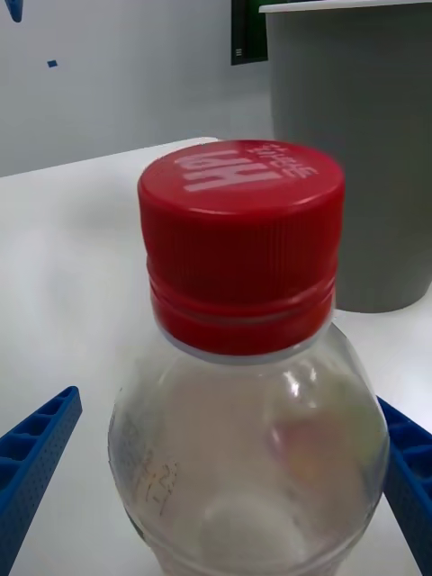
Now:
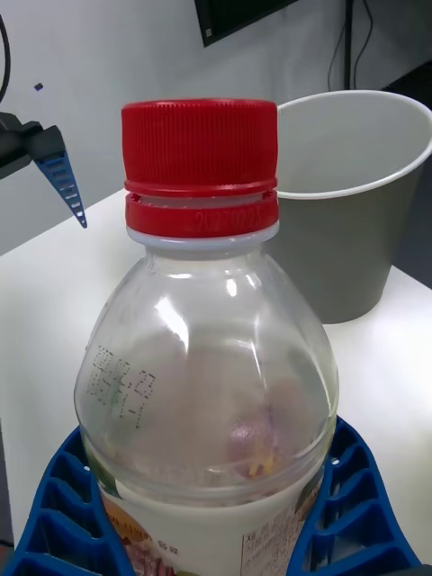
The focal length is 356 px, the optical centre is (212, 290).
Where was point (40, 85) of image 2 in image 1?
[54, 63]
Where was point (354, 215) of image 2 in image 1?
out of view
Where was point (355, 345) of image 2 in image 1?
[395, 342]
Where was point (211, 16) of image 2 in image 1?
[245, 37]
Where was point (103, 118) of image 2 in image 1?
[113, 115]
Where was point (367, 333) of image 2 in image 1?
[412, 330]
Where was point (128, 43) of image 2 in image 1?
[155, 49]
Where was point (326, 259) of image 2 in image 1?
[390, 172]
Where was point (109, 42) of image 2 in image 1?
[137, 42]
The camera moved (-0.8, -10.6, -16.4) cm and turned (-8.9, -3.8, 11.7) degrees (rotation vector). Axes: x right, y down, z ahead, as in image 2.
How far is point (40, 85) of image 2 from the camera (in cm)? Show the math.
In image 1: (54, 63)
Lens distortion: too large to triangulate
Depth ~ 134.4 cm
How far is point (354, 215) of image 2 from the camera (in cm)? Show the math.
In image 1: out of view, so can't triangulate
Depth ~ 32.0 cm
